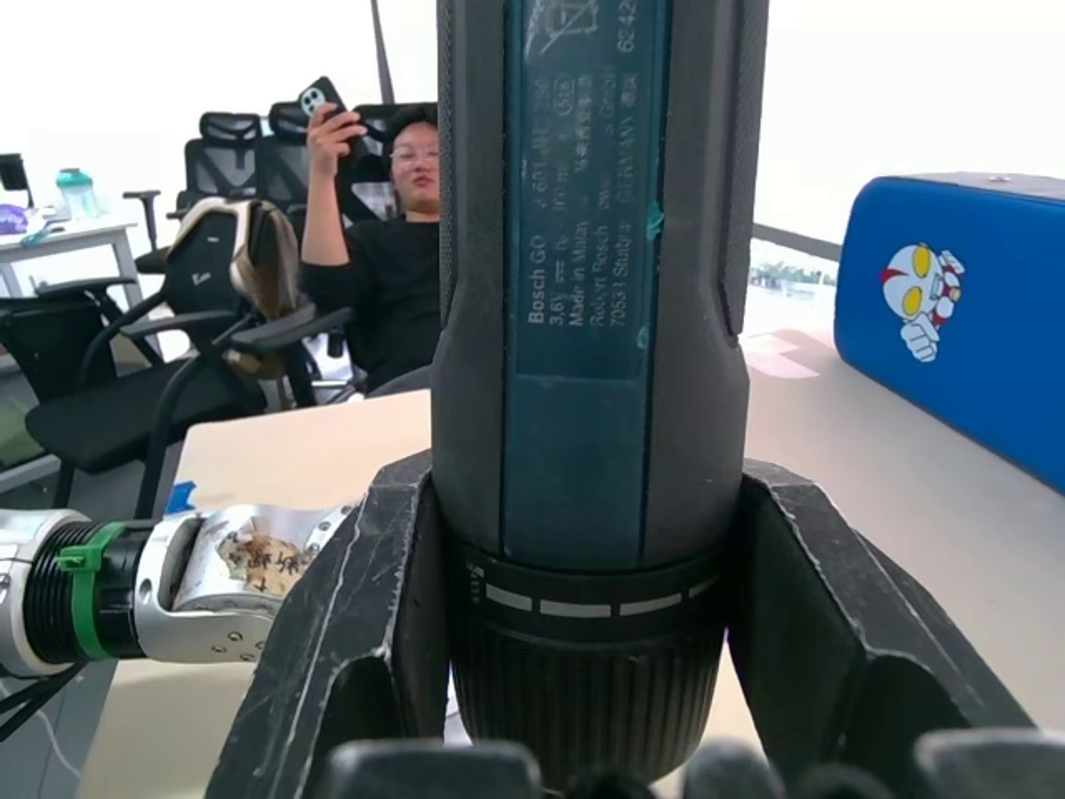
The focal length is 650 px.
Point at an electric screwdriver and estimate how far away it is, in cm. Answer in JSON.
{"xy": [601, 120], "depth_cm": 6.0}
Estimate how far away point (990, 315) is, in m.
0.500
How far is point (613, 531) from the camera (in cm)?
6.8
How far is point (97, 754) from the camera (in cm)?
28.7
